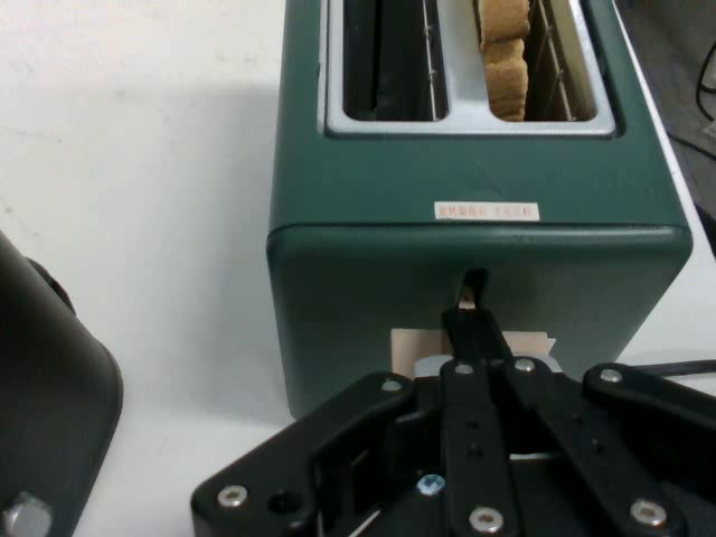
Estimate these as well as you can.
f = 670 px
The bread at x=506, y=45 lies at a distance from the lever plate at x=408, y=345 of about one hundred one millimetres.
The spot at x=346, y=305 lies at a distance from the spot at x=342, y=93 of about sixty-four millimetres.
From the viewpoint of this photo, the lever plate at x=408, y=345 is one hundred ninety-two millimetres away.
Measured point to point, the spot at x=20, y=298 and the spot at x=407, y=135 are one hundred thirty-nine millimetres apart.
